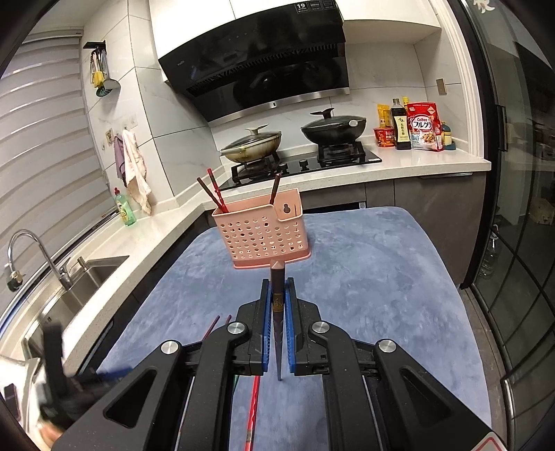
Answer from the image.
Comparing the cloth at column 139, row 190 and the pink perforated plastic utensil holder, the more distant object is the cloth.
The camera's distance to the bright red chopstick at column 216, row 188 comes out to 47.4 cm.
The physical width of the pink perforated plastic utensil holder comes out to 17.8 cm.
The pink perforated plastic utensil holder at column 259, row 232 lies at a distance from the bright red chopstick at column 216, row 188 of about 14.7 cm.
